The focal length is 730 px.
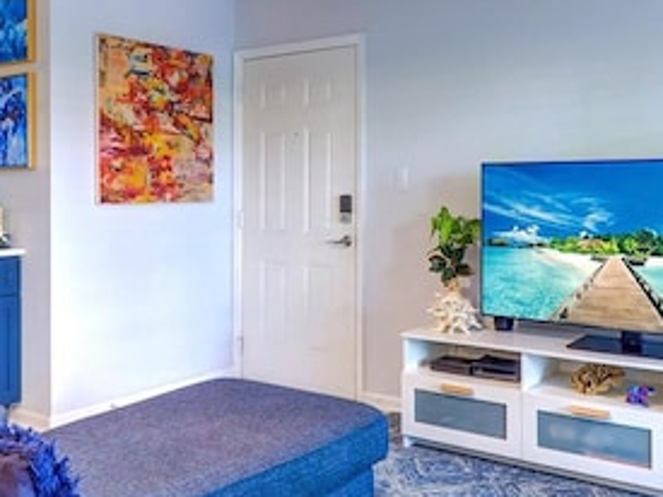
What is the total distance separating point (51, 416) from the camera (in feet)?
12.1

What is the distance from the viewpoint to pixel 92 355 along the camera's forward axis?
3828 millimetres

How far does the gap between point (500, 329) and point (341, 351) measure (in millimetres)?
1075

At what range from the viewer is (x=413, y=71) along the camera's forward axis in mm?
3651

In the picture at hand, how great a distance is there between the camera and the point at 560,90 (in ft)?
10.4

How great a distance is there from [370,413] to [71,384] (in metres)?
2.06

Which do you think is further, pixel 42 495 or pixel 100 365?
pixel 100 365

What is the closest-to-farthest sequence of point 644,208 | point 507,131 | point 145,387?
point 644,208
point 507,131
point 145,387

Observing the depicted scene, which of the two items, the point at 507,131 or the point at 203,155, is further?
the point at 203,155

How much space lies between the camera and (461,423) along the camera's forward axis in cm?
308

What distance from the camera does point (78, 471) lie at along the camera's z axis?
73.2 inches

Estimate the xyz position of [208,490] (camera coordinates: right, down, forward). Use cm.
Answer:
(-27, 55, 175)

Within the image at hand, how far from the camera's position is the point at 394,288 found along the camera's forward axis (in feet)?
12.5

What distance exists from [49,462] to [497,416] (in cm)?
222

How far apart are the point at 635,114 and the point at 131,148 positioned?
8.26 feet

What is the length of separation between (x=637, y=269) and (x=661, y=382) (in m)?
0.53

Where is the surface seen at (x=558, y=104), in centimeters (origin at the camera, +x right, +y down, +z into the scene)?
(104, -66, 319)

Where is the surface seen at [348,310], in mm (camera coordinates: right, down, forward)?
(107, 327, 3998)

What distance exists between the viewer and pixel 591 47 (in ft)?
10.1

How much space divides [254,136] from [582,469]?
2.60m

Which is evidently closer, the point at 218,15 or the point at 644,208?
the point at 644,208

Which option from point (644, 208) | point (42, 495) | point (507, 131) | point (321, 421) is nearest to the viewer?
point (42, 495)

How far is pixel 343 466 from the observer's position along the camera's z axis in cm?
203
